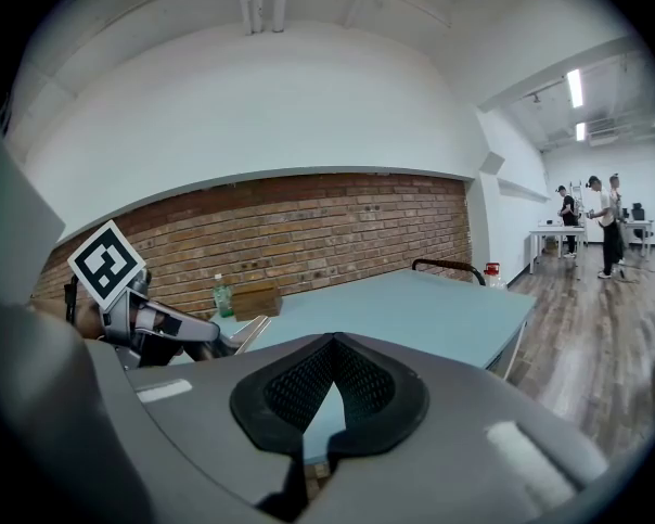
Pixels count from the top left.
Q: Does this frame include the strip? (yes/no)
A: Yes
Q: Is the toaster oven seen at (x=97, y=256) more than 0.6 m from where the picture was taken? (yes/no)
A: Not found
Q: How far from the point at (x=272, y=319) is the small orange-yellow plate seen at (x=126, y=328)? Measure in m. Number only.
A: No small orange-yellow plate visible
